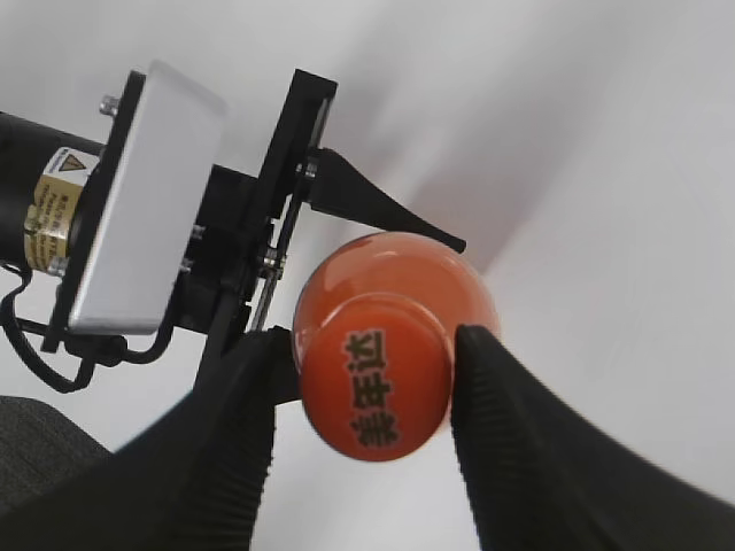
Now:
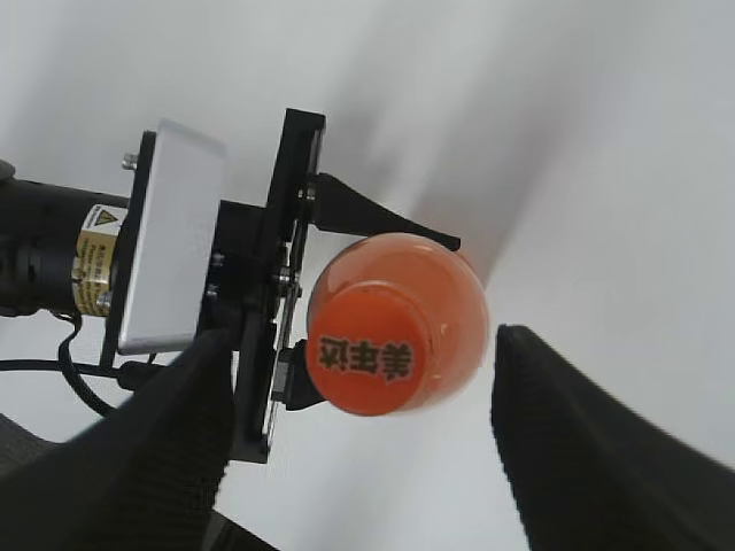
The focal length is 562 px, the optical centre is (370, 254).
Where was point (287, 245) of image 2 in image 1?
[275, 222]
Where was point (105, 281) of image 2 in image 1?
[62, 237]
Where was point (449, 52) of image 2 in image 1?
[474, 34]
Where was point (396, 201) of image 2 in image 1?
[394, 187]
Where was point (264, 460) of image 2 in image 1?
hidden
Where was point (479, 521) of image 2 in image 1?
[433, 531]
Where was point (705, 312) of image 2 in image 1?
[696, 349]
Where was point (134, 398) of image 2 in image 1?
on the gripper
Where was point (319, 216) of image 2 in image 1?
[317, 196]
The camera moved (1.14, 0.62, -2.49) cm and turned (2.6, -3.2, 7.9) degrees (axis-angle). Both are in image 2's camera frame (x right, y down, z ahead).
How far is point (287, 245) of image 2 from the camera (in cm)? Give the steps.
Same point in image 1: (275, 222)
Lens distortion: small
Without the rotation = (275, 222) rotated by (-2.6, 3.2, -7.9) degrees = (305, 259)
Shift in x = 305 - 287 = 18 px
Pixels from centre = 305 - 370 = -65 px
Depth = (focal length * move right - pixels from centre * move ahead) / shift = (562 * 1.14 - (-65) * (-2.49)) / 18 = (640.68 - 161.85) / 18 = 478.83 / 18 = 26.6 cm
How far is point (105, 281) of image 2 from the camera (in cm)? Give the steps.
Same point in image 1: (62, 237)
Lens distortion: small
Without the rotation = (62, 237) rotated by (-2.6, 3.2, -7.9) degrees = (103, 302)
Shift in y = 302 - 281 = 21 px
Pixels from centre = 302 - 254 = 48 px
Depth = (focal length * move down - pixels from centre * move ahead) / shift = (562 * 0.62 - 48 * (-2.49)) / 21 = (348.44 - (-119.52)) / 21 = 467.96 / 21 = 22.3 cm
